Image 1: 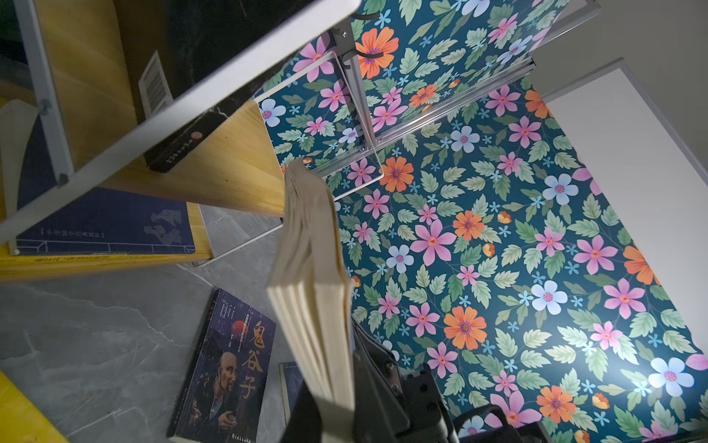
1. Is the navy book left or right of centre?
Left.
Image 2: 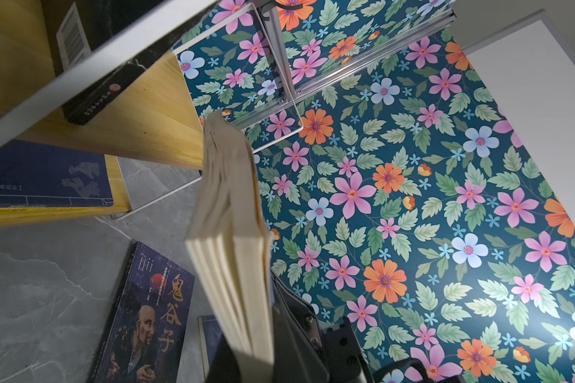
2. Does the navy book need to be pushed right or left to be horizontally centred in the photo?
Right.
